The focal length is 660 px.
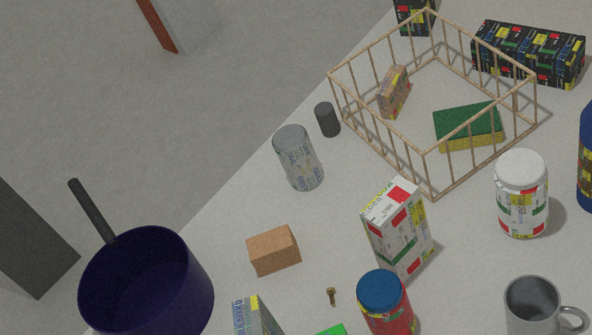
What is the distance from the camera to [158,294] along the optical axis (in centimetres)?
117.4

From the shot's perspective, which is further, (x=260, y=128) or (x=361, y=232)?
(x=260, y=128)

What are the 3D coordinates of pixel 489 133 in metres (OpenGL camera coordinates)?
(0.340, 0.059, -1.151)

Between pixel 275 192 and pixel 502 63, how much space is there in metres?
0.50

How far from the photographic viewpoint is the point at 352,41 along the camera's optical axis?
9.208 ft

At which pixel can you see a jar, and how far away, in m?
(385, 303), 0.907 m

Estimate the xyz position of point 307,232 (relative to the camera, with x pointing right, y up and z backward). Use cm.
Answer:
(2.1, -11.6, -116.9)

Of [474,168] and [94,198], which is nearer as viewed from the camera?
[474,168]

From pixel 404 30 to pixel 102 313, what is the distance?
0.83 metres

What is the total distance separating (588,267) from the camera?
980 millimetres

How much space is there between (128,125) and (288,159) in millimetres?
1888

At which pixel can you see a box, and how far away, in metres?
[273, 250], 1.096 metres

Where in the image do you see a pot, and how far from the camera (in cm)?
[142, 280], 120.4 cm

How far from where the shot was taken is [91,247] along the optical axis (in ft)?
8.19

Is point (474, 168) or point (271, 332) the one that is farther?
point (474, 168)

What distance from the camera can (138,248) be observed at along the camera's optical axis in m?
1.17

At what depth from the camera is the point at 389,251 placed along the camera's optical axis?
97.2 cm

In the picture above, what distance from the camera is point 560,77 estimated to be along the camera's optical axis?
1.19 meters

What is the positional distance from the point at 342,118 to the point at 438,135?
0.22m

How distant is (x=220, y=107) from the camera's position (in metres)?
2.79
